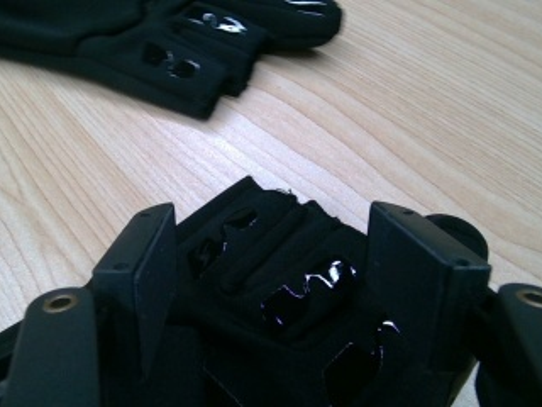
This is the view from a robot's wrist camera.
Looking through the camera, the spot at pixel [14, 190] is about 14 centimetres away.
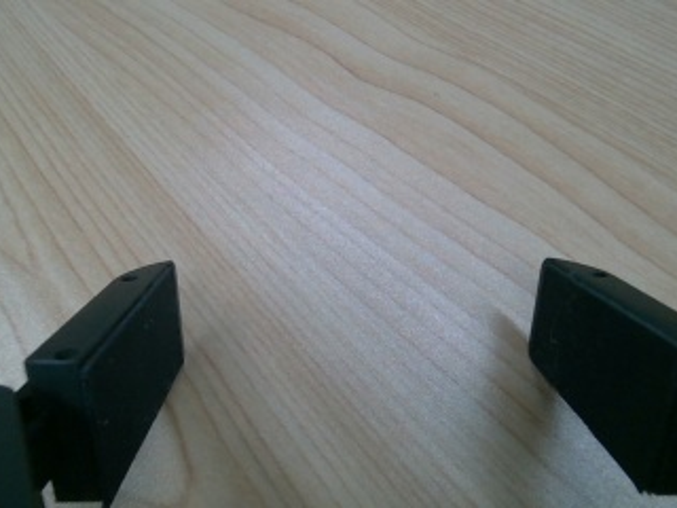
Looking through the camera, the spot at pixel [172, 149] is about 13 centimetres away.
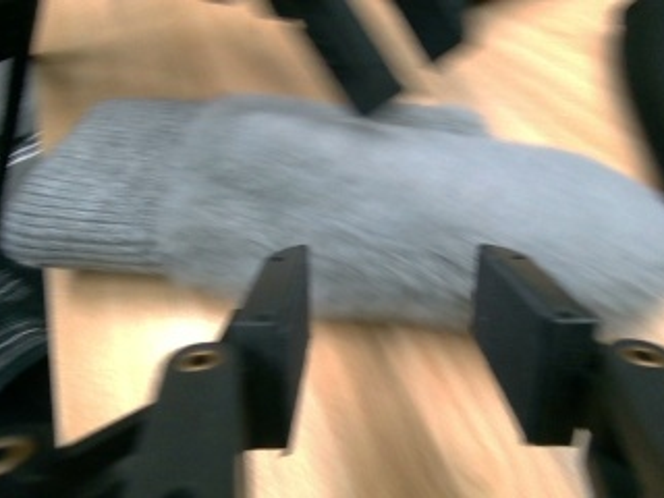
Looking through the camera, the spot at pixel [214, 23] is about 27 centimetres away.
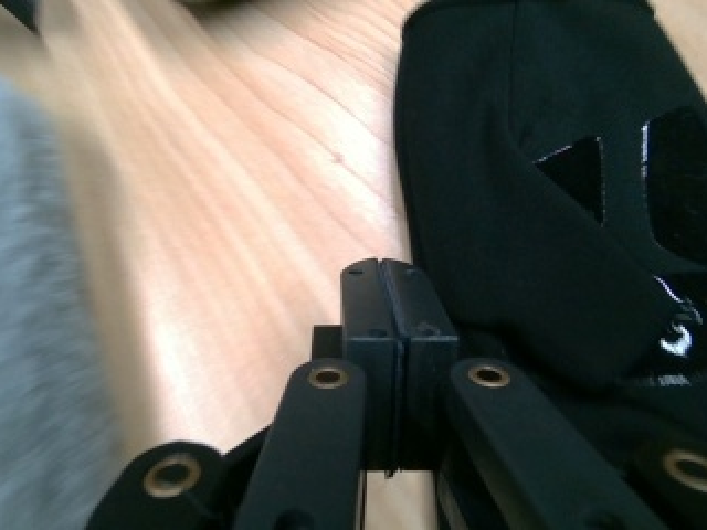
Looking through the camera, the spot at pixel [14, 266] is about 11 centimetres away.
